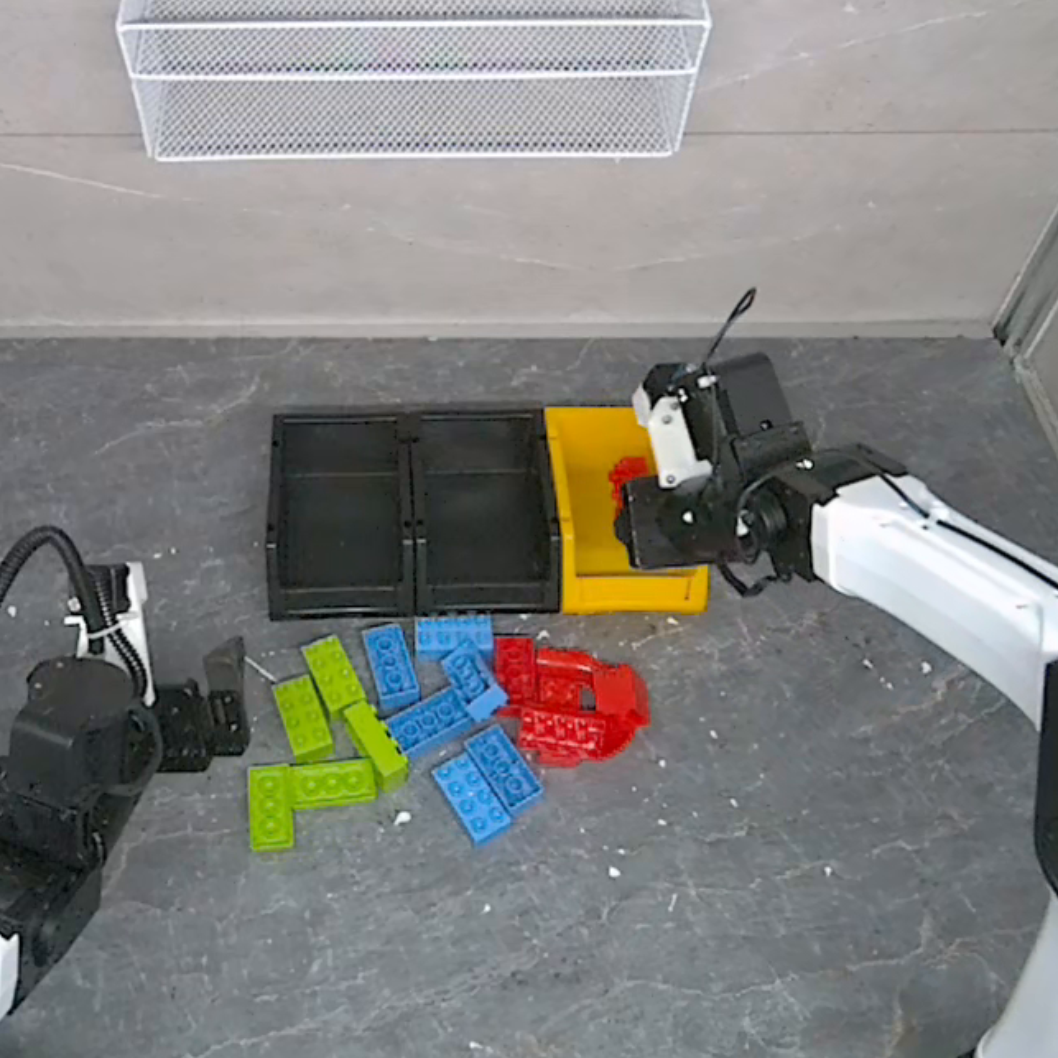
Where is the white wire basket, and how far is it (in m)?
(599, 66), 0.958 m
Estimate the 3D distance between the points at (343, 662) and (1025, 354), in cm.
82.2
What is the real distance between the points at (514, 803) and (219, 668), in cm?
26.6
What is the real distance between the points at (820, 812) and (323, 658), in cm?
40.2
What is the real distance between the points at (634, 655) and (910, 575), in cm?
40.6
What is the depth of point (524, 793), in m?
0.91
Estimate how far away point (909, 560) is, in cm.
61.4
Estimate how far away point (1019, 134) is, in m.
1.09
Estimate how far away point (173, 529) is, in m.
1.08
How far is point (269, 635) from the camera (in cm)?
100.6
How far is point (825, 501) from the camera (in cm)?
66.6
